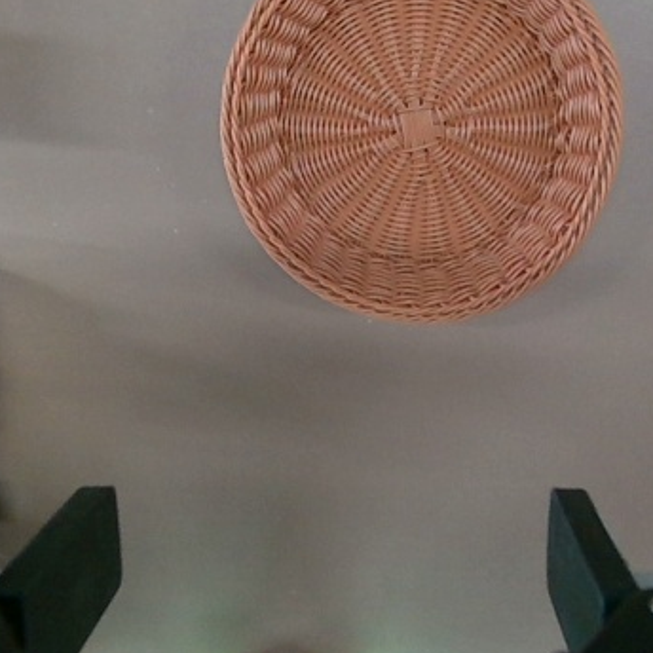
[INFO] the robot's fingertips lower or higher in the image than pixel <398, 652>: Higher
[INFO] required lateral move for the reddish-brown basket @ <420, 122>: Right
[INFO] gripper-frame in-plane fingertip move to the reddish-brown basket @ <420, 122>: Right by 35 millimetres / up by 93 millimetres
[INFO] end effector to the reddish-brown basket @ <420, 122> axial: 437 millimetres
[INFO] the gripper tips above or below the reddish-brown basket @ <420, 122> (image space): Below
